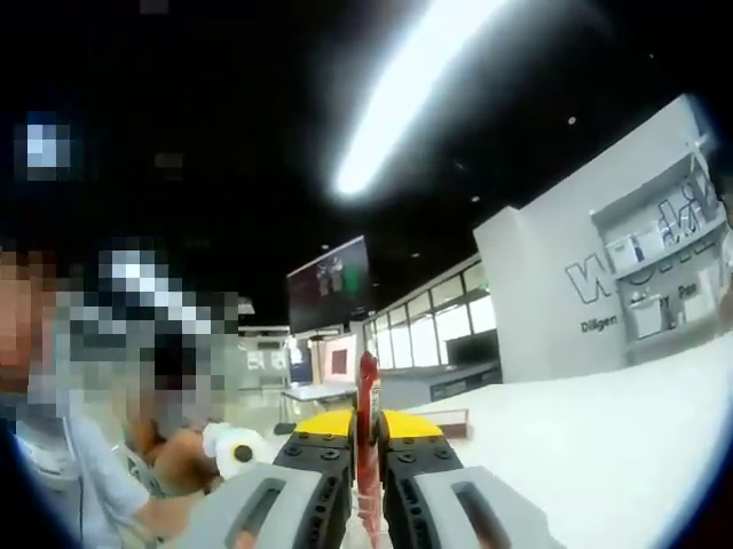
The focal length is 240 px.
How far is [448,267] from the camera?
4128 millimetres

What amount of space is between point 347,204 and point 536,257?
2196 mm

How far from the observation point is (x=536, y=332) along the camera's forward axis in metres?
2.13

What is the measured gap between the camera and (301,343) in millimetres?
5819

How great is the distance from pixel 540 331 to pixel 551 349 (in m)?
0.24

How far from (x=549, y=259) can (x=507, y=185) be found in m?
0.95

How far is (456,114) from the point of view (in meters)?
1.46

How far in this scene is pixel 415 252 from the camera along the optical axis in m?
3.58

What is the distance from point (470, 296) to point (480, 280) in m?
0.34

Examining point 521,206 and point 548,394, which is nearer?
point 548,394

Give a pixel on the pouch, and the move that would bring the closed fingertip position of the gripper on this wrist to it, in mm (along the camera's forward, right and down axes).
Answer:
[367, 440], offset (-21, -12, 18)

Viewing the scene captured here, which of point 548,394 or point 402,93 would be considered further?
point 402,93

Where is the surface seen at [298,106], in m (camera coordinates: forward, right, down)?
(1.348, -0.520, -1.412)

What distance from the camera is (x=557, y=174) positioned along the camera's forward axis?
186.7 cm

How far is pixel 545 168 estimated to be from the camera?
1864 mm

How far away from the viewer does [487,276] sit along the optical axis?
2.82 m

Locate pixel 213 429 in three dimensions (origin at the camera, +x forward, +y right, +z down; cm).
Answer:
(21.4, -18.5, 16.1)

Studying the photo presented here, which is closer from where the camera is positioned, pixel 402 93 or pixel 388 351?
pixel 402 93
